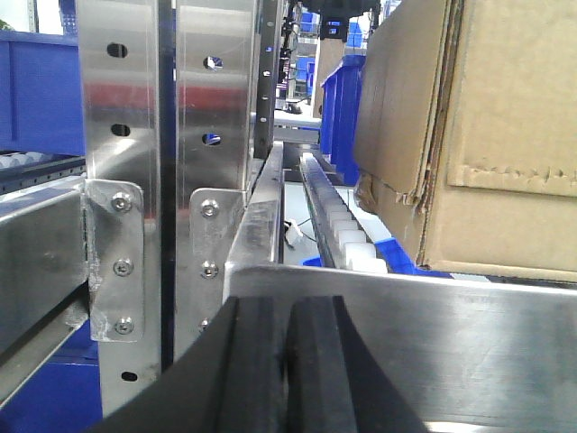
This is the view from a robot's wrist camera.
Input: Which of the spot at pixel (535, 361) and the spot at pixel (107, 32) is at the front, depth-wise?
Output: The spot at pixel (535, 361).
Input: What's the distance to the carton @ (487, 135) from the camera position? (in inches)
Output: 9.4 in.
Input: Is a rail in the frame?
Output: Yes.
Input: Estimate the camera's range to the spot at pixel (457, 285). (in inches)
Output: 6.2 in.
